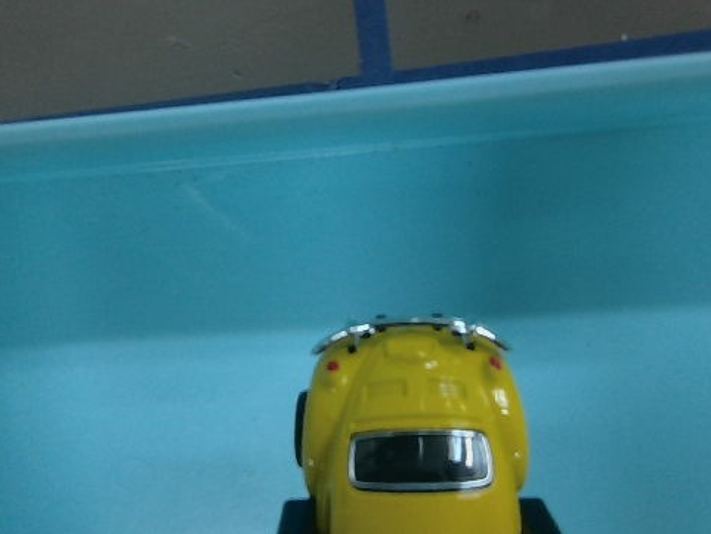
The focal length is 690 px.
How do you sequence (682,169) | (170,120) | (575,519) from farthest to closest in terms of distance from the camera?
(575,519)
(682,169)
(170,120)

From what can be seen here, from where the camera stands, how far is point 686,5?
0.690ft

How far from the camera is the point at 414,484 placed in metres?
0.123

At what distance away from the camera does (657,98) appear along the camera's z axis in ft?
0.593

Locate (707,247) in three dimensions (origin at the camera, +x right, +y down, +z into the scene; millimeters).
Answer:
(112, -6, 218)

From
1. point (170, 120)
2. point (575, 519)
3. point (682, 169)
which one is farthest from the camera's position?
point (575, 519)

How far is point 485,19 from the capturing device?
21.8cm

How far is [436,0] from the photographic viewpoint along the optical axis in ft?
0.719

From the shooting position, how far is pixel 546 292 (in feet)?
0.743

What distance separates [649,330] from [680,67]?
0.113 m

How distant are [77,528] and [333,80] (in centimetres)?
19.4

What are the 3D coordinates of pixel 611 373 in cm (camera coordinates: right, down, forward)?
(8.6, 3.6, 22.9)

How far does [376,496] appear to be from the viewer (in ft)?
0.404

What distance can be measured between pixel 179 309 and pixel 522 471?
0.143m

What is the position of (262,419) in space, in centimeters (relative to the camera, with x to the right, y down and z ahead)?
(-3.4, 5.5, 24.6)

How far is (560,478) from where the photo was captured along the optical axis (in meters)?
0.237

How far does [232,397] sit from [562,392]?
0.379 ft

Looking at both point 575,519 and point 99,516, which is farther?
point 99,516

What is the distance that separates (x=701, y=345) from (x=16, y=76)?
0.814ft

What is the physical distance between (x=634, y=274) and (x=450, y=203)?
0.211ft

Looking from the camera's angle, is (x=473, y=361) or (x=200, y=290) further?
(x=200, y=290)

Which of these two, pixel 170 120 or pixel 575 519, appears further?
pixel 575 519

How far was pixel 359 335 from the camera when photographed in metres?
0.149
